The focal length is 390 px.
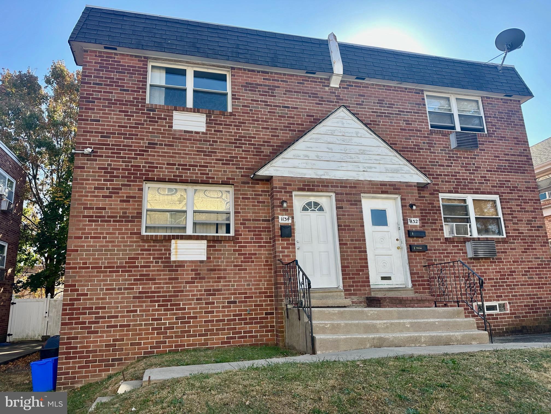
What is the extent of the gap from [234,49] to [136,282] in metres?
5.58

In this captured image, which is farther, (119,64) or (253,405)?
(119,64)

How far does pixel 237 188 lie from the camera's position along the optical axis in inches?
327

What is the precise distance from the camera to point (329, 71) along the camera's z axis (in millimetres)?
9523

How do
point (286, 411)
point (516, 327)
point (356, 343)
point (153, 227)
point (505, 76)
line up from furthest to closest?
point (505, 76), point (516, 327), point (153, 227), point (356, 343), point (286, 411)

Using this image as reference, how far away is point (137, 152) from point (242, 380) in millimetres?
5270

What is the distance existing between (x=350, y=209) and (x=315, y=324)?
303 cm

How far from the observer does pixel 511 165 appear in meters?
10.5

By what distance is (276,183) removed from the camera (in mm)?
8242

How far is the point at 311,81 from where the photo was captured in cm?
959

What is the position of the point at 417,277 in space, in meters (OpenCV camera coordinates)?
(3.12, 1.55, 8.59)

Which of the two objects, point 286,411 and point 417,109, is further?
point 417,109

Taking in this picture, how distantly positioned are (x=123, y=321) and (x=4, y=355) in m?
6.63

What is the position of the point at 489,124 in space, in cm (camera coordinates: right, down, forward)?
(584, -223, 1066)

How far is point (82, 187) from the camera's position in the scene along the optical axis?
24.5 feet

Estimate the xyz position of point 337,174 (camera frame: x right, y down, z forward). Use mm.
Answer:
(1377, -726, 8695)

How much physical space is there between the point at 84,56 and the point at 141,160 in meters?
2.56

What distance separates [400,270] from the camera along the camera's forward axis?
874 cm

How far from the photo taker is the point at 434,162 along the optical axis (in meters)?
9.88

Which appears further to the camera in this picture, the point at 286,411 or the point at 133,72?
the point at 133,72

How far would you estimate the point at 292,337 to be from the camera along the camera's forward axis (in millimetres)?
6980

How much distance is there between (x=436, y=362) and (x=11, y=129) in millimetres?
22876

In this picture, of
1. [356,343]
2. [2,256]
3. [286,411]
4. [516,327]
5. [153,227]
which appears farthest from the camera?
[2,256]
